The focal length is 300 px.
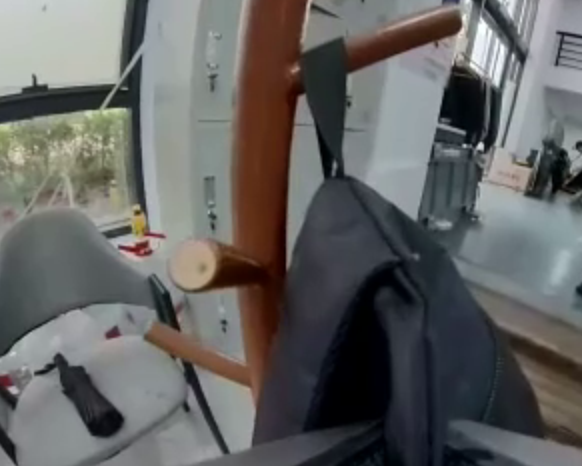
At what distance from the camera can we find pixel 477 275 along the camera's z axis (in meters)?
1.558

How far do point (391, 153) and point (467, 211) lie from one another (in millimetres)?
1501

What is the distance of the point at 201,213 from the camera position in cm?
109.3

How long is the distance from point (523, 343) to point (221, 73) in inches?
67.47

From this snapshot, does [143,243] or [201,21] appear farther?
[143,243]

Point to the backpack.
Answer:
[379,309]

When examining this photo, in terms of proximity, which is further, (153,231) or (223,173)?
(153,231)

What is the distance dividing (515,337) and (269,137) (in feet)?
5.186

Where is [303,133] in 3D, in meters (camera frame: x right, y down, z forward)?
(0.035, -0.399, 1.228)

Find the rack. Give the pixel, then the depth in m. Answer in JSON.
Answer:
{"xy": [267, 69], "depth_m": 0.144}

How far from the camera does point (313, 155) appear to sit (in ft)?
4.264

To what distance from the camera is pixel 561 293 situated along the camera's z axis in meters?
1.264

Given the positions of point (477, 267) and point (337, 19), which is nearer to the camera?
point (337, 19)

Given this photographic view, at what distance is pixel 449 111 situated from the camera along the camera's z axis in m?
2.534

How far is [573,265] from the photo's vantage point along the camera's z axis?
1.622 meters

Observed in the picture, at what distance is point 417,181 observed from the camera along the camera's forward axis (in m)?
1.776

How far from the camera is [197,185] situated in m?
1.052

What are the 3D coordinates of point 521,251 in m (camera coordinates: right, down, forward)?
(1.707, 0.098, 1.825)

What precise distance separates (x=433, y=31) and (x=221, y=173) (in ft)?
3.322
